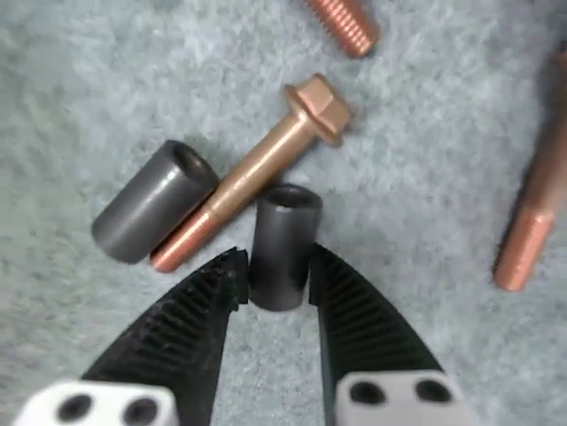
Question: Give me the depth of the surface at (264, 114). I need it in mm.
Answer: approx. 107mm

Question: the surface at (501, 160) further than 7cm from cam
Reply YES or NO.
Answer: YES

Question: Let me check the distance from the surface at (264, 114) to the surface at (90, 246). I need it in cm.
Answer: approx. 6.9cm

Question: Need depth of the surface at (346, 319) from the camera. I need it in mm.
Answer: approx. 97mm

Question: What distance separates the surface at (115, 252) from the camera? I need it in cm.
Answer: approx. 10.8cm

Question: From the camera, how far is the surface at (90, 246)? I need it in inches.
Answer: approx. 5.0in

